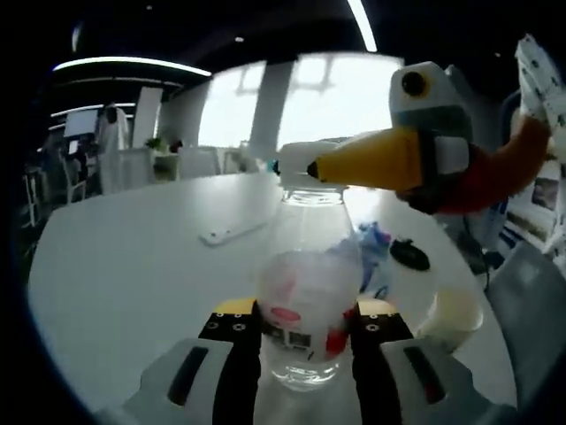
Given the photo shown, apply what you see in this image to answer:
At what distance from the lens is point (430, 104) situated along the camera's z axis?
0.10 meters

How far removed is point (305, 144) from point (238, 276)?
23.7 centimetres

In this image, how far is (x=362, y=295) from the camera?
0.25 m

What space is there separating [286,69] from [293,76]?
23.8 cm

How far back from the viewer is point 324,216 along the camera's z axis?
0.08 metres

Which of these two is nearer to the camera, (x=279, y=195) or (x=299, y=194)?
(x=299, y=194)

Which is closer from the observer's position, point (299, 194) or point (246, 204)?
point (299, 194)

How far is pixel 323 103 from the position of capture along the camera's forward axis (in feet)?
7.68

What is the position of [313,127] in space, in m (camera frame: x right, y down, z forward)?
(0.179, -1.295, 2.502)

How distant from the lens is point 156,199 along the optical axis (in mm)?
474

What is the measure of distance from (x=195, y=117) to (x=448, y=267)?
4.96 metres

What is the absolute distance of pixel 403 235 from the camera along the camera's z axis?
0.54 metres

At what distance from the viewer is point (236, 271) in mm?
265

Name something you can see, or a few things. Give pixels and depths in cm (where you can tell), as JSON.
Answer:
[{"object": "bottle", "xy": [306, 301], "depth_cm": 7.4}, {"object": "cream cup", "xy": [452, 314]}, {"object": "white power strip", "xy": [232, 233], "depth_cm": 37.7}, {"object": "white table", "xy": [133, 266]}]

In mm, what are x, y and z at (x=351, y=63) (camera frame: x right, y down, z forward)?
(733, -2243, 1979)

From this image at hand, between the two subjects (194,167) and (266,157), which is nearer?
(194,167)

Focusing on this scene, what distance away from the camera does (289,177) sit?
7.6cm

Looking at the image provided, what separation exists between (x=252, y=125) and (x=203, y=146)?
186.6 centimetres
